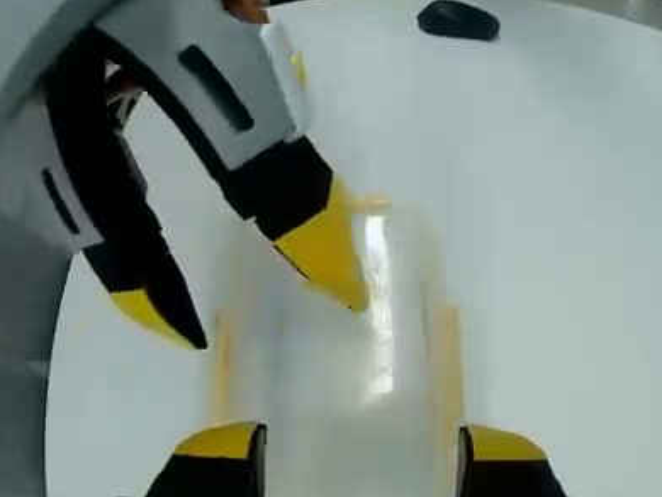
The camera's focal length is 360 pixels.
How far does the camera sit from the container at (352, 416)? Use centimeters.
20.8 cm from the camera.
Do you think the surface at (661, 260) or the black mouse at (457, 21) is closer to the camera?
The surface at (661, 260) is in front.
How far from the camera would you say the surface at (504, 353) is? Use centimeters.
I'd estimate 20.7 cm.
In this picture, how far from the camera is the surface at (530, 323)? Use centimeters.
21.2 cm, roughly.
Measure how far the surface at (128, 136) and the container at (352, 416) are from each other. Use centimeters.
I'd say 40.5 cm.
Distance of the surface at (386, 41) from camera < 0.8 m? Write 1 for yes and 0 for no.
1
